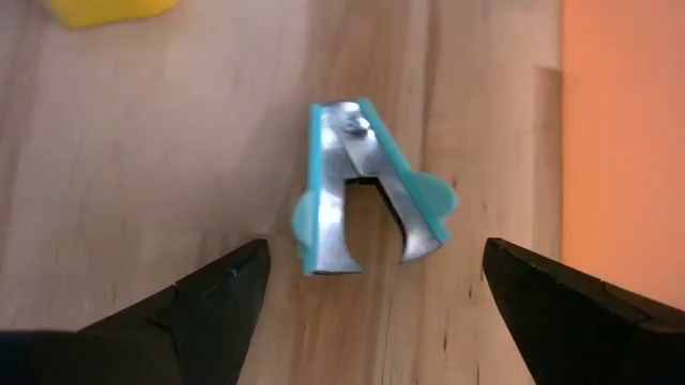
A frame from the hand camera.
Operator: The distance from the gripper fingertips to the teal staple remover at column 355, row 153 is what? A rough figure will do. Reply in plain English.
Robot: The distance separating the teal staple remover at column 355, row 153 from the fingertips is 3 centimeters.
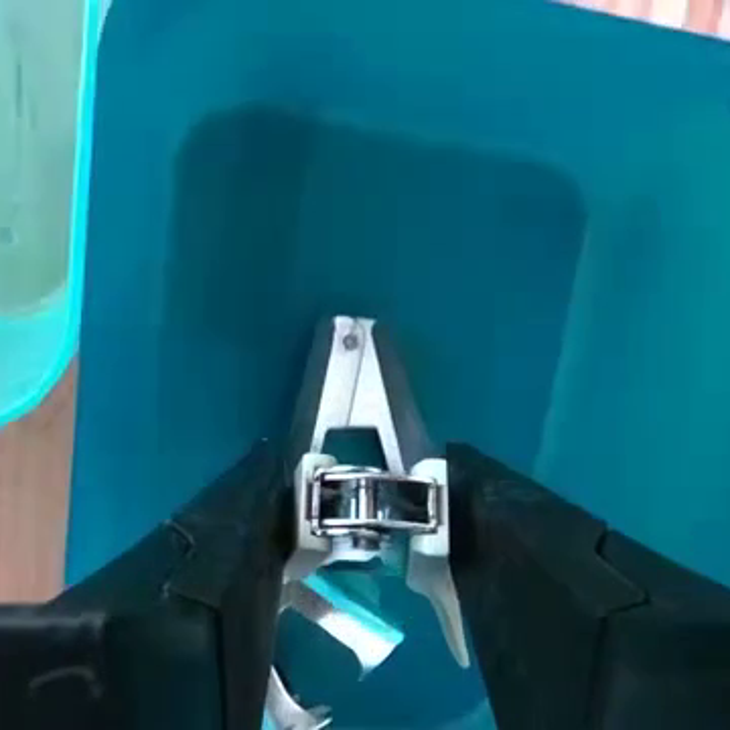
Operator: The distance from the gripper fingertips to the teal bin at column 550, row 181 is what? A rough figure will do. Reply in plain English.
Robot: The distance separating the teal bin at column 550, row 181 from the fingertips is 11 centimeters.
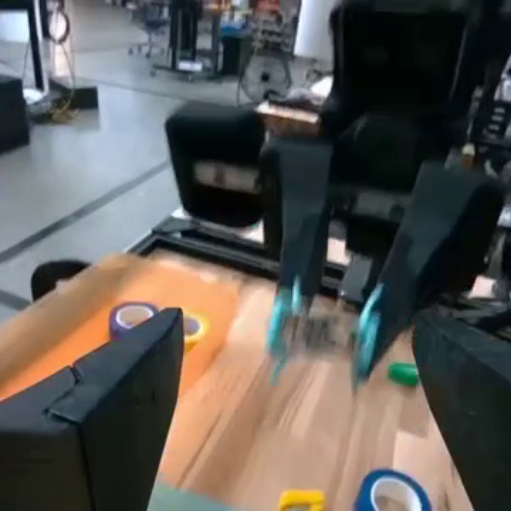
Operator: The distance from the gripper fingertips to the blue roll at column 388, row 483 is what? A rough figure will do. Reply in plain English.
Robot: The distance separating the blue roll at column 388, row 483 from the fingertips is 37 centimeters.
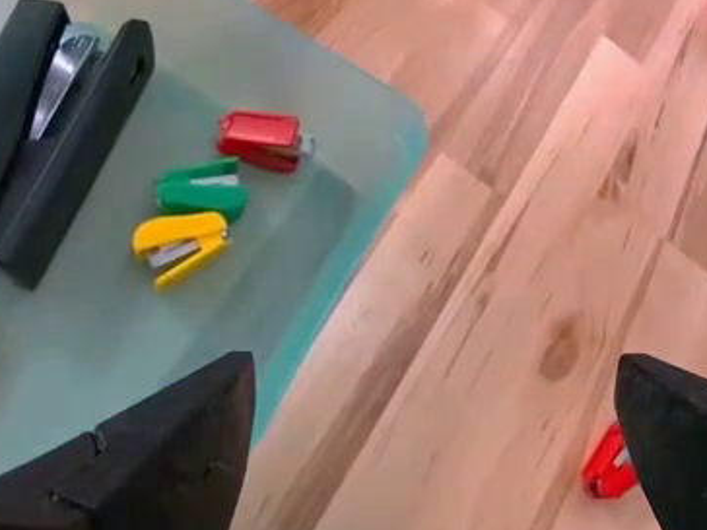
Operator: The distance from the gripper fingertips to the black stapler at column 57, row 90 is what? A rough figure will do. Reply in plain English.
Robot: The distance separating the black stapler at column 57, row 90 from the fingertips is 23 centimeters.
